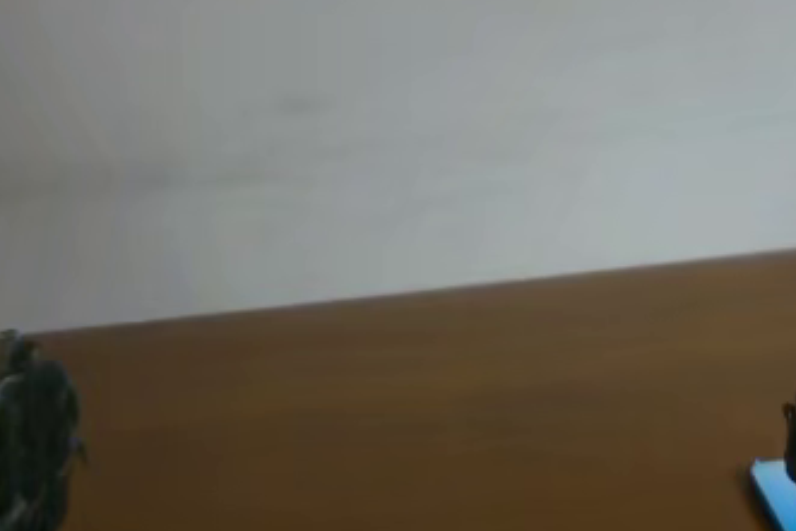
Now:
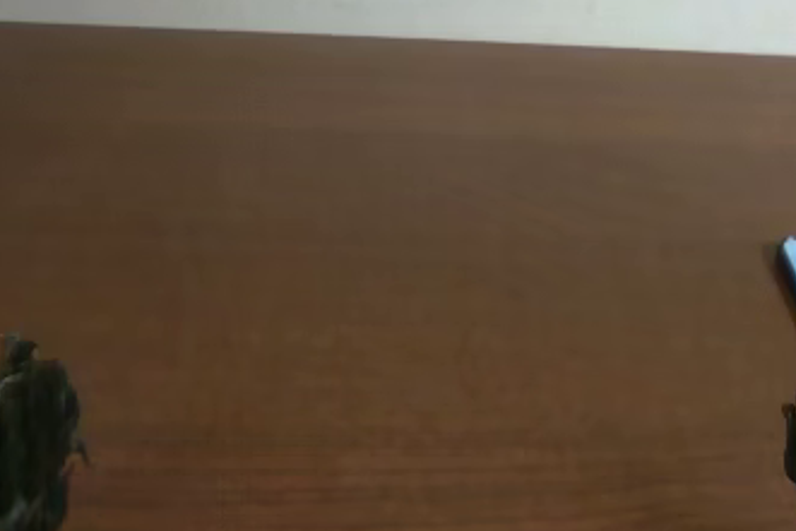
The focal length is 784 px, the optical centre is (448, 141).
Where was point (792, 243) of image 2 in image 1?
[759, 467]
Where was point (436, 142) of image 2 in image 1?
[415, 407]
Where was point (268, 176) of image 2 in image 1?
[255, 471]
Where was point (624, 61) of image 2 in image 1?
[584, 287]
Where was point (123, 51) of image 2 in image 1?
[110, 351]
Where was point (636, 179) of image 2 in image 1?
[608, 416]
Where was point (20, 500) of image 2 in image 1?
on the gripper
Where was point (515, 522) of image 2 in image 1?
out of view
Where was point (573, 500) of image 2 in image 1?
out of view
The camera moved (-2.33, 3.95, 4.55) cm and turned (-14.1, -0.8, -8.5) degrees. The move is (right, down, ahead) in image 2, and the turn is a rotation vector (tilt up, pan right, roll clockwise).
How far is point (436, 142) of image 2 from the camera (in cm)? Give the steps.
In image 1: (415, 407)
Lens distortion: small
With the camera's turn undone = (415, 407) rotated by (14.1, 0.8, 8.5) degrees = (404, 199)
Shift in y = 199 - 142 = 57 px
Pixels from centre = 199 - 141 = 58 px
Depth = (focal length · move down - pixels from centre · move ahead) / shift = (784 · 3.95 - 58 · 4.55) / 57 = (3096.8 - 263.9) / 57 = 2832.9 / 57 = 49.7 cm
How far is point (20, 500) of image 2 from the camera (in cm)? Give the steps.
In image 1: it moves with the camera, so can't triangulate
Estimated depth ≈ 8.5 cm
